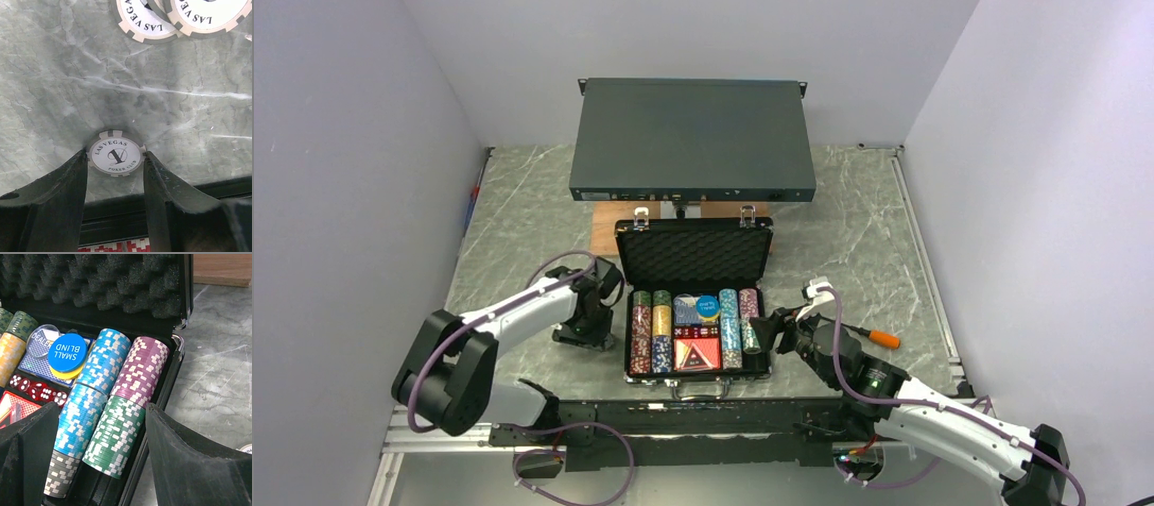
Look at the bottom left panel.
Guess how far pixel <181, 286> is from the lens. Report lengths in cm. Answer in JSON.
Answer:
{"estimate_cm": 18.7}
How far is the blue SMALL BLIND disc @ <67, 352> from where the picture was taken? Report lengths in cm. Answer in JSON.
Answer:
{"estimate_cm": 26.1}
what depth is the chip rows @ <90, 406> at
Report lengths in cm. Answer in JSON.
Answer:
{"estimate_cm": 22.5}
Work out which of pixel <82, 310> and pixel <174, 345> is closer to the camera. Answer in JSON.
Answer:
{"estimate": "pixel <174, 345>"}
